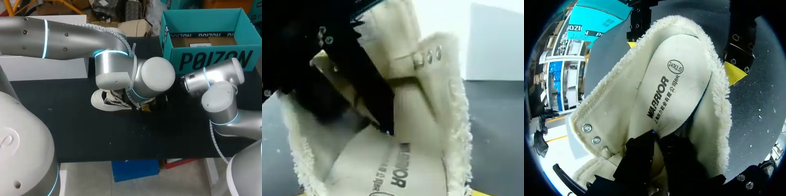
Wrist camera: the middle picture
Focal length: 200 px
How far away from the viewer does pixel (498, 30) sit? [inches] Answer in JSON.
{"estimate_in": 12.0}
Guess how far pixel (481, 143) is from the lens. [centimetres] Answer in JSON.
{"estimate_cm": 17.2}
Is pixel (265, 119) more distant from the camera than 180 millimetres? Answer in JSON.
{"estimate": true}
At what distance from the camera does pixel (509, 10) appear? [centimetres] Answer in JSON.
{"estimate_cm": 29.0}
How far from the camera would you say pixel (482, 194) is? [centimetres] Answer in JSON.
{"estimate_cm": 9.0}
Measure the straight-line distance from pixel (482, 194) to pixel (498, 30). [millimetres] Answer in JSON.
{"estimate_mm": 312}
